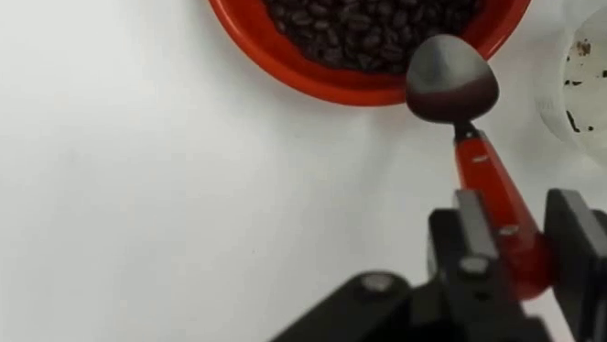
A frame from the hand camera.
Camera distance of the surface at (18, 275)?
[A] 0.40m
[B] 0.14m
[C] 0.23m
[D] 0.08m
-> [A] 0.40m
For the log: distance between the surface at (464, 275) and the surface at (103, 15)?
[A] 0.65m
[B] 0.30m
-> [B] 0.30m
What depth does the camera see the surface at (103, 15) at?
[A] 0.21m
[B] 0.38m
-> [B] 0.38m
